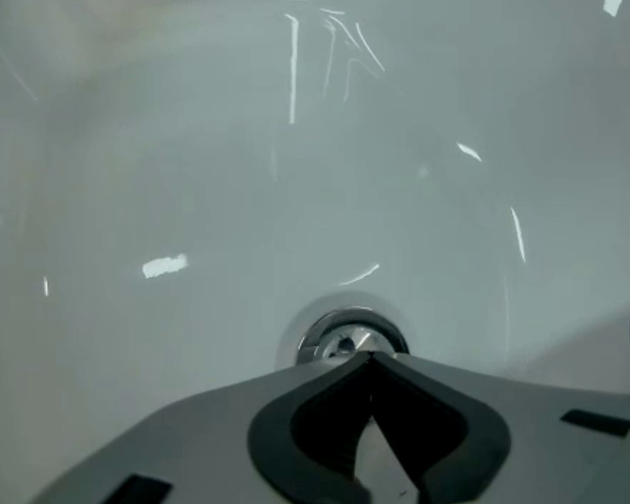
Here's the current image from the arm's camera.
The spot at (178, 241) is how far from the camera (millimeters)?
120
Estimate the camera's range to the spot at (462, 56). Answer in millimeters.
152
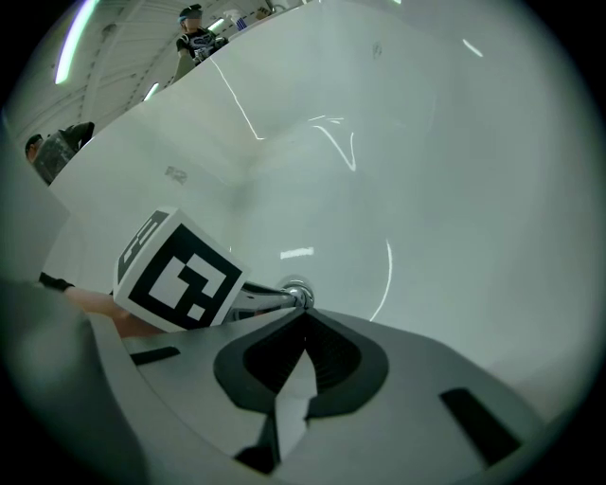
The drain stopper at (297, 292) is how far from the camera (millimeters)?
221
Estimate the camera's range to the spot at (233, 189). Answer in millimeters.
427
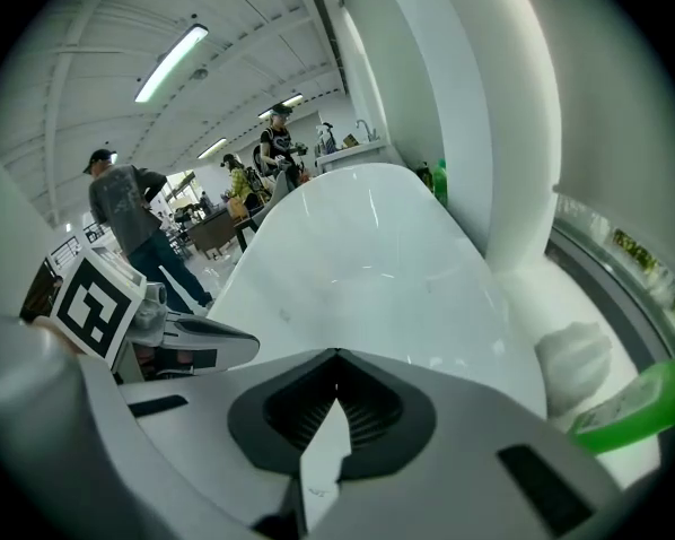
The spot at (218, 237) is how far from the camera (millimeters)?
2798
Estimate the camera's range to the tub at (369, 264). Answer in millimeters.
911
